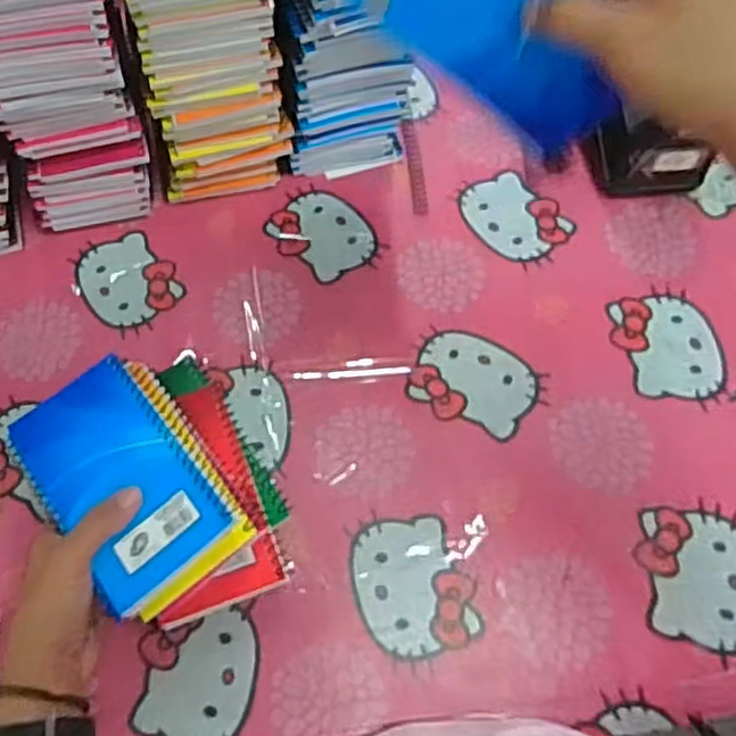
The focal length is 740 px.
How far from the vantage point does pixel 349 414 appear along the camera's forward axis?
0.558 metres

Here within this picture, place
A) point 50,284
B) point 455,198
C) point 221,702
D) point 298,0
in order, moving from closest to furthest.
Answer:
point 298,0 → point 221,702 → point 50,284 → point 455,198

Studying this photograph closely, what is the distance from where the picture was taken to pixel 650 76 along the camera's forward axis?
0.291 m

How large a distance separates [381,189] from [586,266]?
0.553ft

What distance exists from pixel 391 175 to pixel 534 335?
0.170 metres

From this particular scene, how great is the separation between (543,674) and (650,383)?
0.687 ft

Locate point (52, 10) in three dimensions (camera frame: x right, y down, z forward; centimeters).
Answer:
(-18.0, -20.5, 37.1)

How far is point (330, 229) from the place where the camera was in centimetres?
60.2

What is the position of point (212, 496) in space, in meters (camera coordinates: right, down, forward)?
(-0.095, 0.073, 0.455)

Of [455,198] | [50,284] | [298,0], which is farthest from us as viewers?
[455,198]

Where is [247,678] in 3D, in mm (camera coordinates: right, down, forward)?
(-80, 183, 498)

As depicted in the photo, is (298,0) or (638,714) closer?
(298,0)

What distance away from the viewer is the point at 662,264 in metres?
0.625

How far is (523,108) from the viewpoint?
0.358 metres

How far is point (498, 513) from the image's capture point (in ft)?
1.800

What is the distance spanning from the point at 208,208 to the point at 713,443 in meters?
0.401

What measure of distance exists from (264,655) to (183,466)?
130mm

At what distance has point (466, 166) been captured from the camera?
63.6 centimetres

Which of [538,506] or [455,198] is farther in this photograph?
[455,198]

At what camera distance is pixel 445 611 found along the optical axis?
527mm

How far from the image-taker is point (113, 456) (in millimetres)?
456

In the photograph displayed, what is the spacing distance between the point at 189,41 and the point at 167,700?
0.409 metres

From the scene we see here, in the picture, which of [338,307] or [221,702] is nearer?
[221,702]
